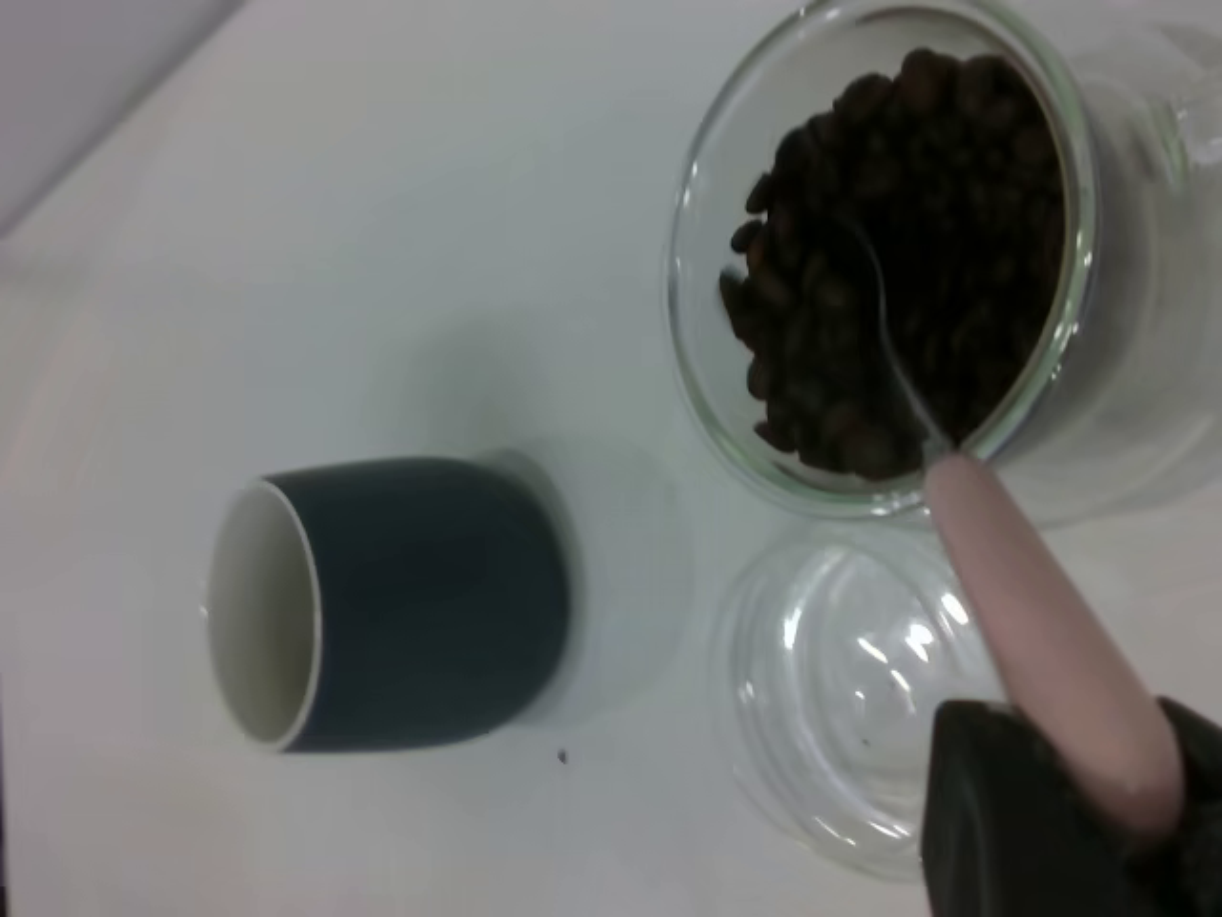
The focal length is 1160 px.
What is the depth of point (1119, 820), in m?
0.11
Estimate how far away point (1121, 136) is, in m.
0.24
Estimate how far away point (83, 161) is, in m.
0.71
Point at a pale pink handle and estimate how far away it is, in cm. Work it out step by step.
Pixel: (1066, 677)
Opposite edges: (1005, 682), (1094, 619)
Apparent size = sqrt((1094 - 1005)^2 + (682 - 619)^2) = 109 px
Physical size: about 1.1 cm
Distance = focal length * physical size / apparent size = 1160 * 1.1 / 109 = 11.7 cm
